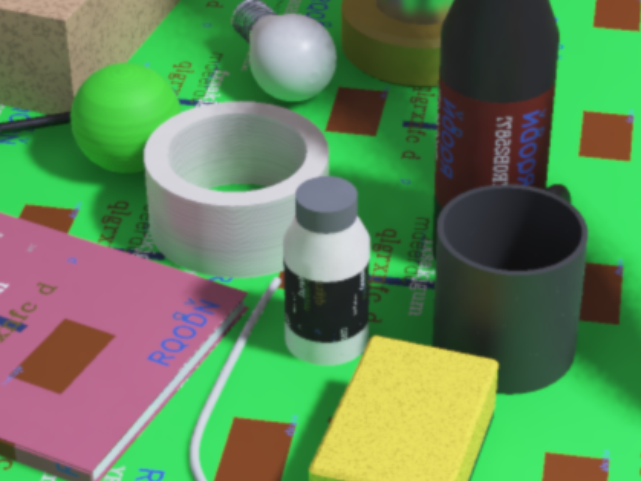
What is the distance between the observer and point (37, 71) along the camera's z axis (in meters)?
1.060

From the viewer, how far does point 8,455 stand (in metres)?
0.840

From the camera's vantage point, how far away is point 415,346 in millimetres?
848

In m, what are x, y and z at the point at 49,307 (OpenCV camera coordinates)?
(-0.139, 0.034, 0.914)

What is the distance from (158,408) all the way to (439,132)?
0.202 meters

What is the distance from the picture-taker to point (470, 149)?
0.896m

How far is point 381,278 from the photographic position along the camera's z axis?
95.0 centimetres

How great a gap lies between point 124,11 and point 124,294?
25.1cm

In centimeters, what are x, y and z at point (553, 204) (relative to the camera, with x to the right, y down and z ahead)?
(11.6, -1.8, 88.0)

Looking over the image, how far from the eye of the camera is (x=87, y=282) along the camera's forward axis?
93.0 centimetres

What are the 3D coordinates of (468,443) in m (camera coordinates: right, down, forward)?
(0.067, 0.092, 0.797)

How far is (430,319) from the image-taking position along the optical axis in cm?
92.2

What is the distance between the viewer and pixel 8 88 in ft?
3.529

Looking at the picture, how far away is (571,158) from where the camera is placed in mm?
1039

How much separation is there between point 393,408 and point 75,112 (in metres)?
0.294
